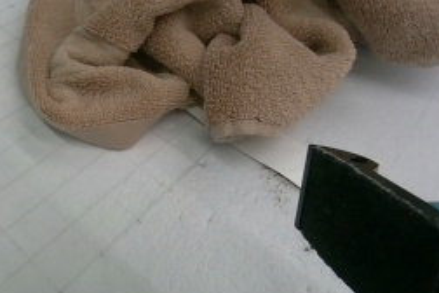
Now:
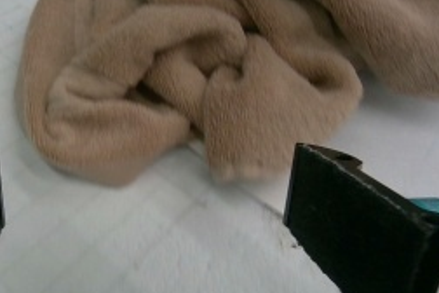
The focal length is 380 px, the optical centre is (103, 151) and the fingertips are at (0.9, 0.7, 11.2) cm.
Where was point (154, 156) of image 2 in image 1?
[154, 118]
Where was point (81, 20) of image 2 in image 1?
out of view
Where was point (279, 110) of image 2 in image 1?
[276, 70]
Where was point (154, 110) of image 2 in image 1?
[154, 75]
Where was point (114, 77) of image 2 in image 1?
[116, 43]
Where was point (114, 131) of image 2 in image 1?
[115, 94]
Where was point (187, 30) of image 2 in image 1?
out of view
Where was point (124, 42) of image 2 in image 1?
[125, 8]
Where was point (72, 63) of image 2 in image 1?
[74, 32]
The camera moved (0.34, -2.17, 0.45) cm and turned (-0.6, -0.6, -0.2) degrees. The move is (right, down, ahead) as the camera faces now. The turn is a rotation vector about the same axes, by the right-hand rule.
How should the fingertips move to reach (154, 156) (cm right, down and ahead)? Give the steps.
Match in image 1: (154, 118)
Lens distortion: small
Without the rotation = (154, 118) rotated by (0.6, 0.6, 0.2) degrees = (158, 114)
Disparity in y = 114 - 156 = -42 px
Pixels from centre = 114 - 151 = -37 px
Depth = (focal length × move down - pixels from centre × move ahead) / disparity = (380 × (-2.17) - (-37) × 0.45) / (-42) = (-824.6 - (-16.65)) / (-42) = -807.95 / (-42) = 19.2 cm
Right of the camera = (x - centre x) × depth / focal length = (154 - 103) × 19.2 / 380 = 2.6 cm
Down from the camera = (y - centre y) × depth / focal length = (156 - 151) × 19.2 / 380 = 0.3 cm
Offset = (right, down, depth) - fingertips = (2.6, 0.3, 19.2) - (0.9, 0.7, 11.2) = (1.7, -0.4, 8.0) cm
Between the fingers? no
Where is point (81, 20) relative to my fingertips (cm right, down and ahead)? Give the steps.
Match in image 1: out of view, so can't triangulate
Estimated depth ≈ 26.9 cm
Right of the camera = (x - centre x) × depth / focal length = (81 - 103) × 26.9 / 380 = -1.6 cm
Down from the camera = (y - centre y) × depth / focal length = (20 - 151) × 26.9 / 380 = -9.3 cm
Offset = (right, down, depth) - fingertips = (-1.6, -9.3, 26.9) - (0.9, 0.7, 11.2) = (-2.5, -10.0, 15.7) cm
Between the fingers? no
